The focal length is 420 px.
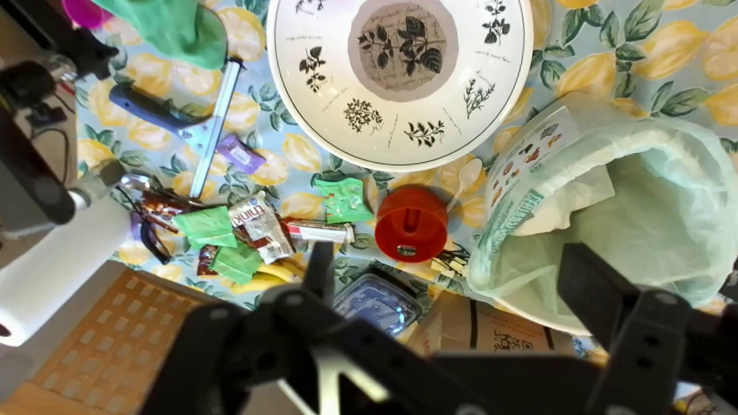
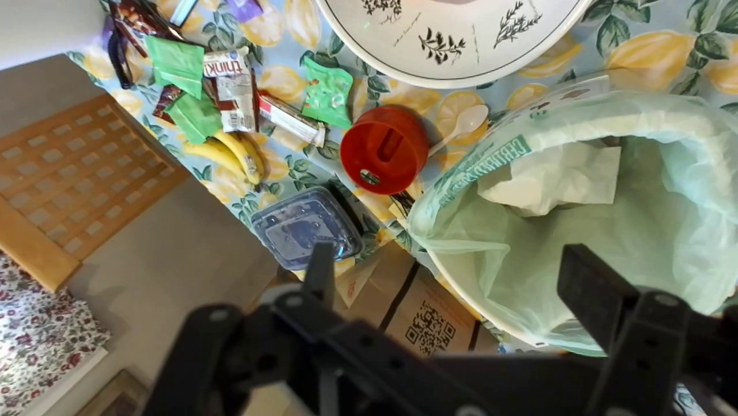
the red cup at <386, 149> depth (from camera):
0.67 m
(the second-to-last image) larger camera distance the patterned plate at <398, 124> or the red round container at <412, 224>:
The red round container
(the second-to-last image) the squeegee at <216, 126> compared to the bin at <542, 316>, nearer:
The bin
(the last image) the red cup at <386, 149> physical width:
0.14 m
